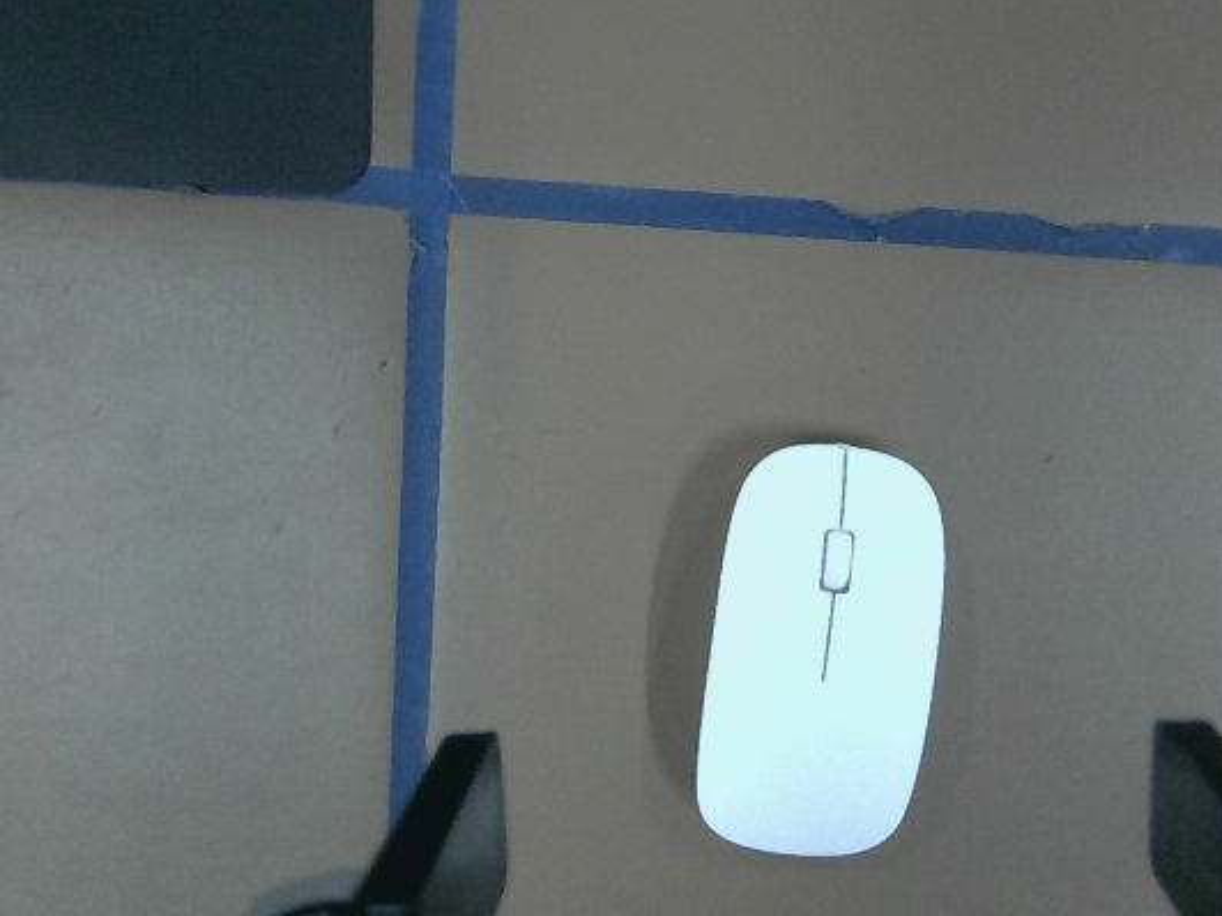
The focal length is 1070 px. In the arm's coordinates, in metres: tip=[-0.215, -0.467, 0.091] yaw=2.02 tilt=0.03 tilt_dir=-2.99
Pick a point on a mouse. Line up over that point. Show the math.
Mouse: pixel (825, 629)
Spot straight below the gripper: (787, 559)
Gap right in the image ~ 0.009 m
Gap up in the image ~ -0.019 m
Image right, in the arm's axes = (cos(yaw), sin(yaw)) = (cos(2.02), sin(2.02)) = (-0.434, 0.901)
Image up, in the arm's axes = (-sin(yaw), cos(yaw)) = (-0.901, -0.434)
Move = gap right * image right + gap up * image up = 0.009 * (-0.434, 0.901) + (-0.019) * (-0.901, -0.434) = (0.013, 0.016) m
Target = tip + move = (-0.215, -0.467) + (0.013, 0.016) = (-0.202, -0.451) m
Distance to move = sqrt(0.013**2 + 0.016**2) = 0.021 m
Lined up already (within 0.02 m)? 0.021 >= 0.02, so no
